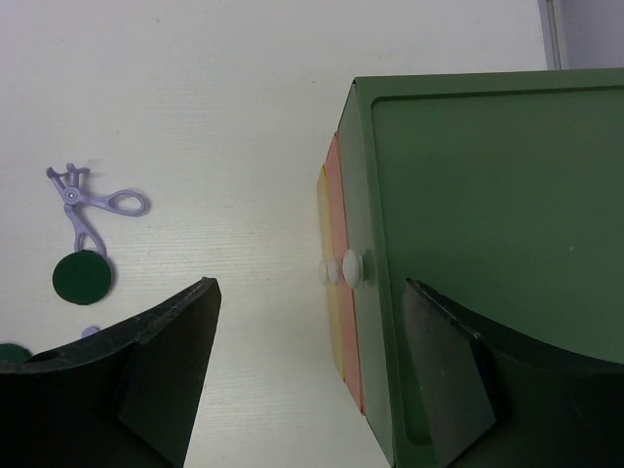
Point to any drawer box.
Answer: <478, 195>
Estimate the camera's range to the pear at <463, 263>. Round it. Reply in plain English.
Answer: There isn't a pear in this view.
